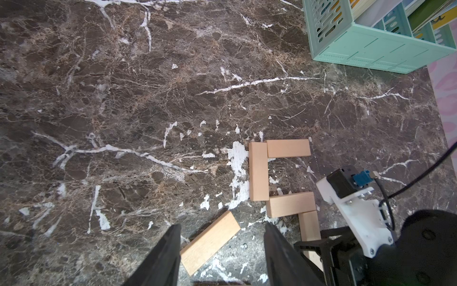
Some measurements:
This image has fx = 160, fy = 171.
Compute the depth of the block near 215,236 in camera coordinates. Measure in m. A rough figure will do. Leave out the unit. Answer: 0.23
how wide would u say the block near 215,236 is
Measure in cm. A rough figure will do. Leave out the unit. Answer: 3
